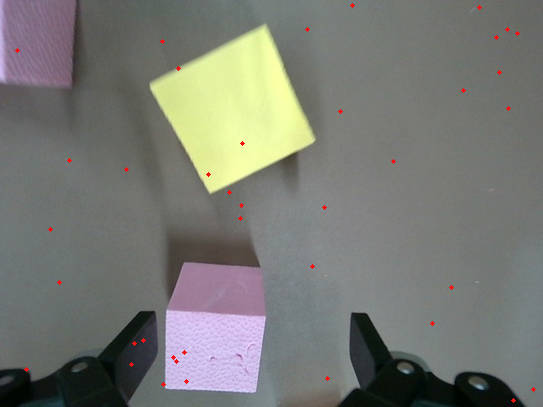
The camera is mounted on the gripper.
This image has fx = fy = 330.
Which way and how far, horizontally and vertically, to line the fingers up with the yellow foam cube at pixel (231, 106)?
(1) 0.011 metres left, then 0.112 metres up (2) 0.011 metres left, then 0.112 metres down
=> (1) 0.011 metres left, then 0.112 metres up
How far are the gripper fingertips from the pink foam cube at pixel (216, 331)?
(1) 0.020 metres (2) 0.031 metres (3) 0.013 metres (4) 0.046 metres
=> (4) 0.046 metres
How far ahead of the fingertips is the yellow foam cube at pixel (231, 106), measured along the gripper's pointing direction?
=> 0.007 metres
